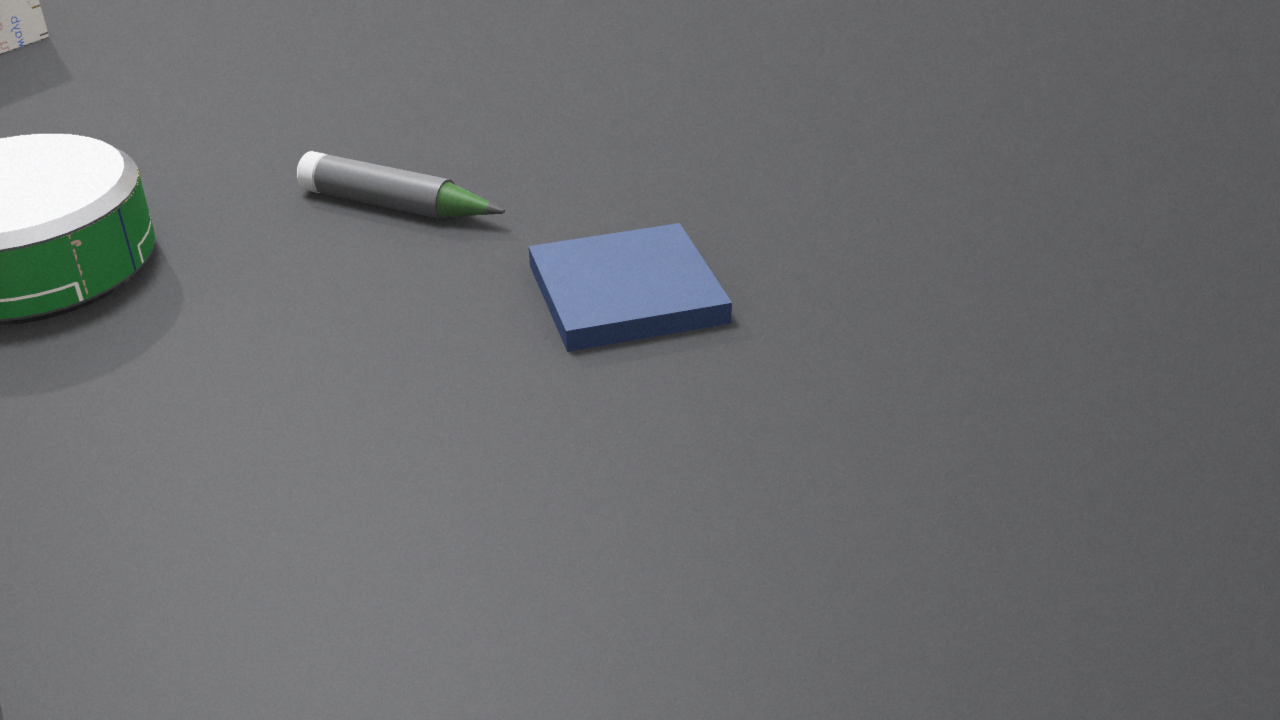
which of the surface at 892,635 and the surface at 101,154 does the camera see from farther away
The farther one is the surface at 101,154.
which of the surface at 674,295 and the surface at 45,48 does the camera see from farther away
The farther one is the surface at 45,48.
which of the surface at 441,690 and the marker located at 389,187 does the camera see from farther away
The farther one is the marker located at 389,187.
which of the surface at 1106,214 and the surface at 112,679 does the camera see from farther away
The farther one is the surface at 1106,214.
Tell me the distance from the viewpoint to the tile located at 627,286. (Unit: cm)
The depth is 43.4 cm.
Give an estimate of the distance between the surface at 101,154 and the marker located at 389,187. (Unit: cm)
10.3 cm
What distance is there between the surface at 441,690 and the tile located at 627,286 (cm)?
~17.3 cm
